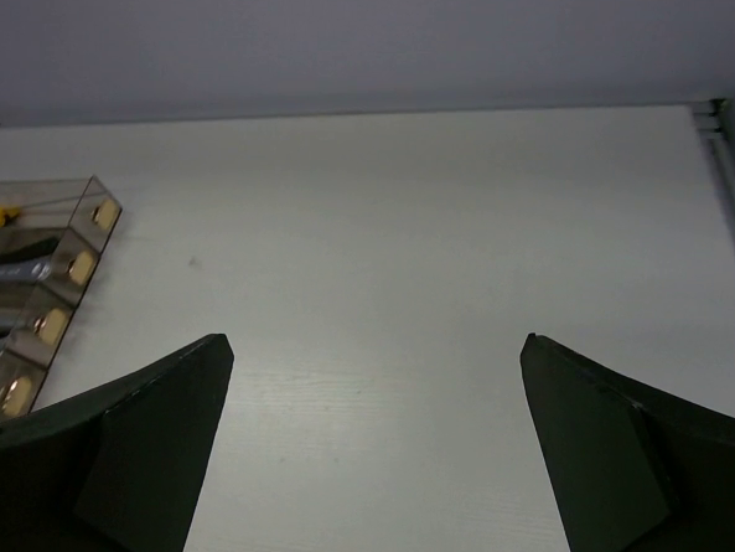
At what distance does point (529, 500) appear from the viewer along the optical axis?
0.415 meters

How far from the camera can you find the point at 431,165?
62.9cm

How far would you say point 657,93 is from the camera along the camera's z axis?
0.631 metres

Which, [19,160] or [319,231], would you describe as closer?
[319,231]

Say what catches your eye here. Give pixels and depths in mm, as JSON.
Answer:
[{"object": "containers", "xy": [42, 207], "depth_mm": 681}]

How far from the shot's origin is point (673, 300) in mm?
488

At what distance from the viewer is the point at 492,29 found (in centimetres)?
58.8

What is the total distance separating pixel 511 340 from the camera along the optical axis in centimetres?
49.2

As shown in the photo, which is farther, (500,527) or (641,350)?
(641,350)

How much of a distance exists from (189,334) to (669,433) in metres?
0.541

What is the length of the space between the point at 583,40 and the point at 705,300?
1.103 ft

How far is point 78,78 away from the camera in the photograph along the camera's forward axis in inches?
28.94

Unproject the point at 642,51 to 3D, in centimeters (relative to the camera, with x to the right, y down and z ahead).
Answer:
(33.6, -27.4, 58.7)

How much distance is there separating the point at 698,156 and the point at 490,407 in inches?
15.89

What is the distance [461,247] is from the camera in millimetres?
559

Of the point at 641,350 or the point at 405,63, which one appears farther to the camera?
the point at 405,63

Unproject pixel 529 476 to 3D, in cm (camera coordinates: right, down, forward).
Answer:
(14.3, 17.6, 42.4)
